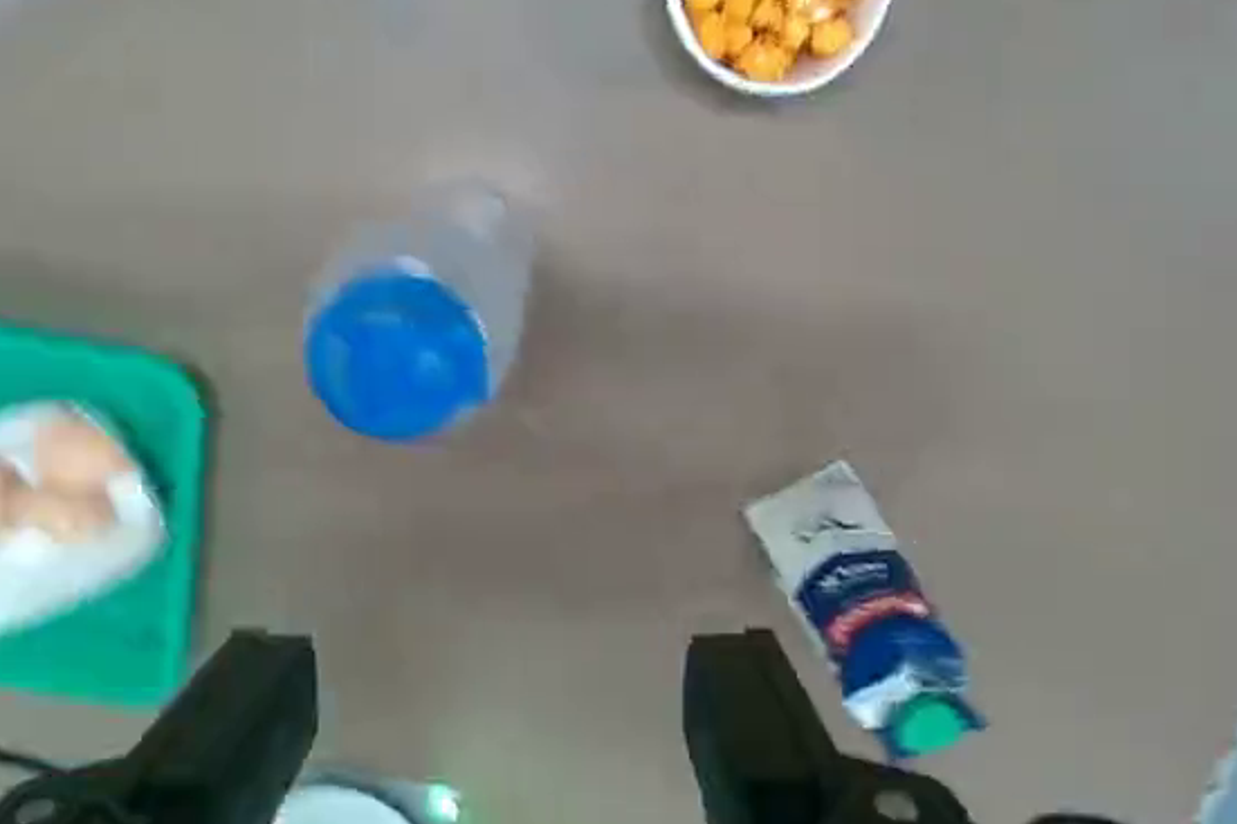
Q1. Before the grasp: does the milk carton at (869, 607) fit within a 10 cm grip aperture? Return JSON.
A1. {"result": true}

